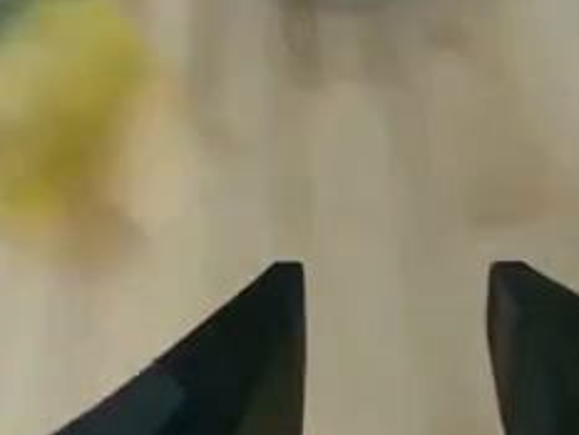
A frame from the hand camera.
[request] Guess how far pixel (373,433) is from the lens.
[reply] 354 millimetres
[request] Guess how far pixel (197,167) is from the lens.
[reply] 509 millimetres
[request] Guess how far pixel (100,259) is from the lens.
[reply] 503 millimetres
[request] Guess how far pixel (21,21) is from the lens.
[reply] 677 millimetres
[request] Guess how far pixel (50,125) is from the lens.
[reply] 590 millimetres
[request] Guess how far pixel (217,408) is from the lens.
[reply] 68 millimetres
